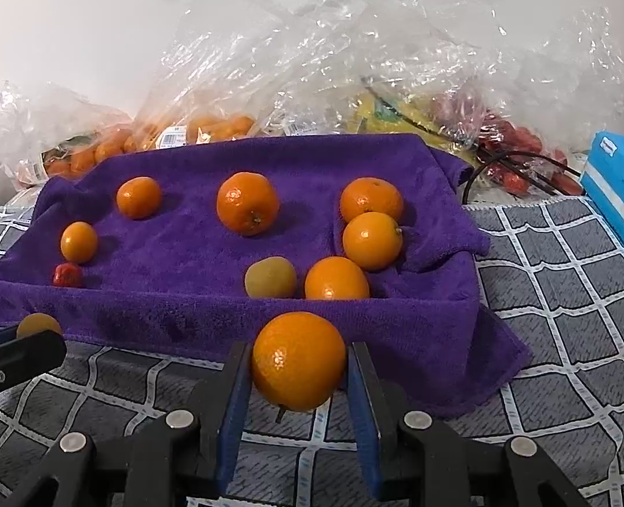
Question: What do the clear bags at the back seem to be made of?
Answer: They seem to be made of thin, see-through plastic.

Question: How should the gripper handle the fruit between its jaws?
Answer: Hold it with a gentle, steady grip so that it doesn't get bruised or slip out.

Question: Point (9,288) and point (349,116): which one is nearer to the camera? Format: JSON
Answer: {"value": "point (9,288)"}

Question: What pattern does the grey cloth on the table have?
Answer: It has a checked pattern of pale crossing lines over dark grey squares.

